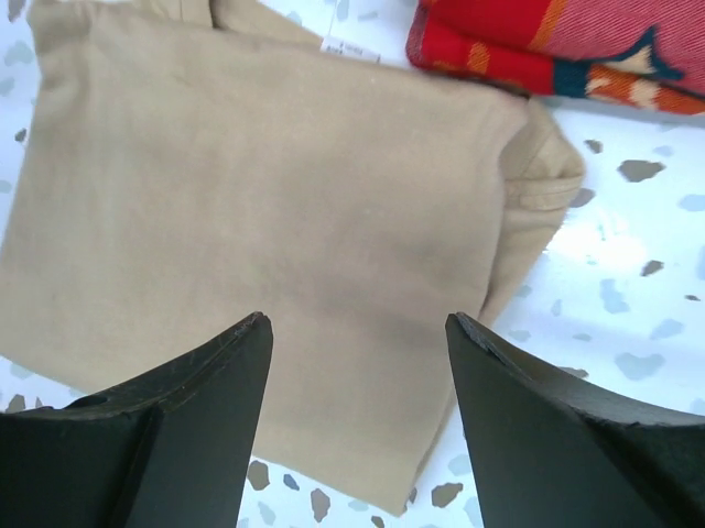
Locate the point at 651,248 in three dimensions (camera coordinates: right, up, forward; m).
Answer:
(0.140, 0.011, 0.207)

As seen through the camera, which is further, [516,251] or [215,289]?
[215,289]

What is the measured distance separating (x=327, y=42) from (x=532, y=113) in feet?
0.366

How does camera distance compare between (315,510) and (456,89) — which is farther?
(315,510)

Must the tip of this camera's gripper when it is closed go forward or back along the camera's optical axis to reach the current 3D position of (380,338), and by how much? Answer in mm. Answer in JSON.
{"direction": "forward", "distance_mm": 72}

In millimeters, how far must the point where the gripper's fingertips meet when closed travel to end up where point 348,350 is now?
80

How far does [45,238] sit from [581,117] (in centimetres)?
30.7

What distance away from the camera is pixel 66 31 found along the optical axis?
0.777 ft

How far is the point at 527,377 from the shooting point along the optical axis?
0.291 ft

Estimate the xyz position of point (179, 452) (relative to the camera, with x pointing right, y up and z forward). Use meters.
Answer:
(-0.033, -0.033, 0.077)

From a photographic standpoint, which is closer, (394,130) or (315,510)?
(394,130)

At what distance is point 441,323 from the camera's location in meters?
0.214

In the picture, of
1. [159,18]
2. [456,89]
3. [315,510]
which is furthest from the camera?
[315,510]

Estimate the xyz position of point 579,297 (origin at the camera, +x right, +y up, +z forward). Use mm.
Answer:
(109, -13, 216)

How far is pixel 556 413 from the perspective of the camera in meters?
0.068

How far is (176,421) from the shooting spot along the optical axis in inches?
2.99

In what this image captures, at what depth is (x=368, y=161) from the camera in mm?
215

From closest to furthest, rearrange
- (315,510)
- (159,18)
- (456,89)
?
1. (456,89)
2. (159,18)
3. (315,510)

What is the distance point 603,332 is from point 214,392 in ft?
0.640

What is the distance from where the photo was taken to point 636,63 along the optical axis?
163mm

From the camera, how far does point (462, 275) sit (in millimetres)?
208

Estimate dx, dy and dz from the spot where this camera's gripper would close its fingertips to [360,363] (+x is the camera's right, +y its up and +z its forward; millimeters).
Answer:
(1, -30, 76)

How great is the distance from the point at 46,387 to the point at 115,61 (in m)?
0.212

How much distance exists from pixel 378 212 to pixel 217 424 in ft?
0.458

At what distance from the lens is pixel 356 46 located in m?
0.224

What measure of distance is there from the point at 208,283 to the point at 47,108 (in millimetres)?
142

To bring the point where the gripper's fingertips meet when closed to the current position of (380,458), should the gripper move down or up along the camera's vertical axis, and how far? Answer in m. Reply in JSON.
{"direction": "down", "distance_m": 0.081}
